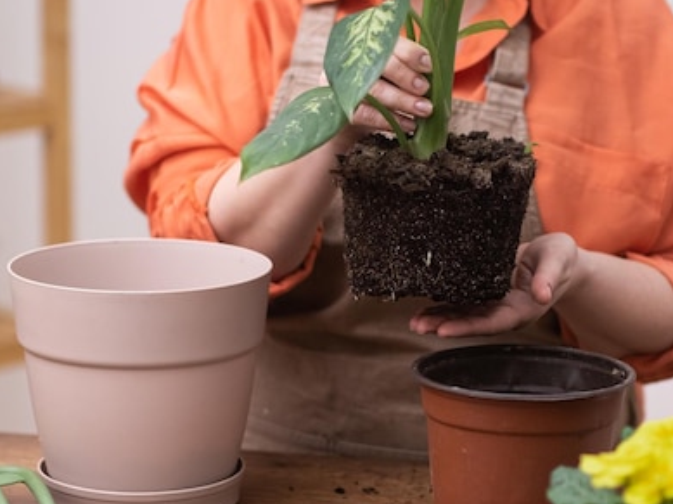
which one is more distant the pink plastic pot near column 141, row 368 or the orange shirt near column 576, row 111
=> the orange shirt
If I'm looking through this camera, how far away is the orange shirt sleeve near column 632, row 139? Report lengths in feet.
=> 6.3 ft
